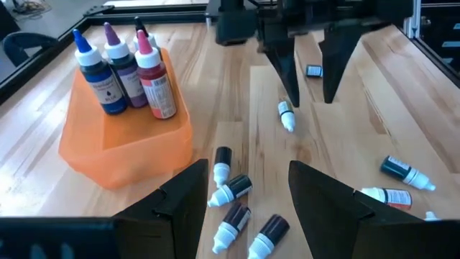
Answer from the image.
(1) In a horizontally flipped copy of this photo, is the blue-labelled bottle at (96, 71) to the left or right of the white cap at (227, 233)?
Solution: right
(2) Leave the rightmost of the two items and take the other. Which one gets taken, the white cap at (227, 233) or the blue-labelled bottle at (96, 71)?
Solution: the blue-labelled bottle
